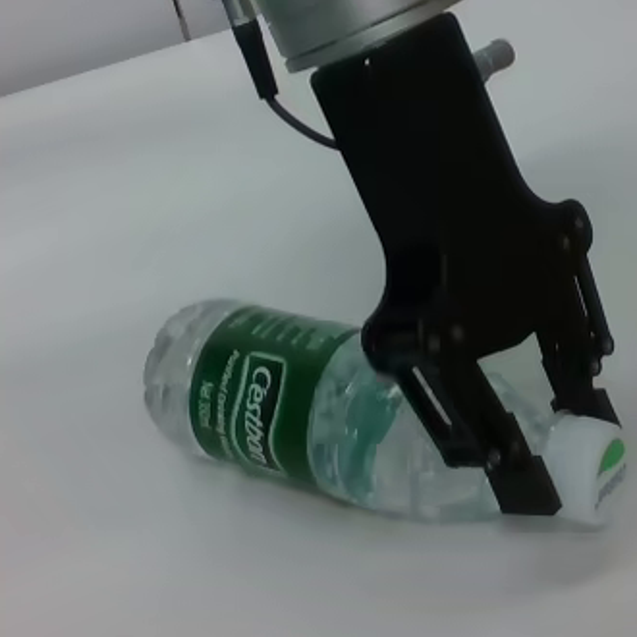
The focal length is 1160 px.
the white cap camera distance (cm) = 37
